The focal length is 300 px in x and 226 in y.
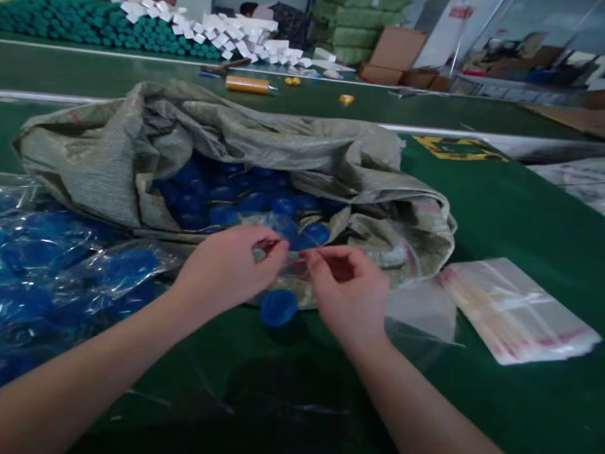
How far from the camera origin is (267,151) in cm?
54.2

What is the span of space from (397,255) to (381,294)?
0.636 ft

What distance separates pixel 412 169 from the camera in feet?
2.614

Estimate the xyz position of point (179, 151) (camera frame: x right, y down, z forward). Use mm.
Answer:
(-209, -169, 482)

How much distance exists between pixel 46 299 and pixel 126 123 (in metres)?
0.295

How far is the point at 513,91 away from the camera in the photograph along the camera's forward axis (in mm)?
2037

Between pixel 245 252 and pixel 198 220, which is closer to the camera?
pixel 245 252

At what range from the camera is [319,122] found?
0.771 meters

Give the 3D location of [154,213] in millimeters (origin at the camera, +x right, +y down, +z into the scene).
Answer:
(-196, -23, 381)

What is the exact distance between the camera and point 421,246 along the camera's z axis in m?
0.524

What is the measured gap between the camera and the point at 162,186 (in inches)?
18.26

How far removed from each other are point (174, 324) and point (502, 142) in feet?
4.619

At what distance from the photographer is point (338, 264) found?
33.1cm

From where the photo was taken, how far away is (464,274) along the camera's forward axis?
0.476m

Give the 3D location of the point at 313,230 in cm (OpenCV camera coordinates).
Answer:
(1.5, 0.6, 48.3)

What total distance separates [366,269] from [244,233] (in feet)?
0.408

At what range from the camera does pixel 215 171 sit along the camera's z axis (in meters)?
0.554

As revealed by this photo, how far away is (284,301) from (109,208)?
275mm

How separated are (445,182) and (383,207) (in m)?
0.314
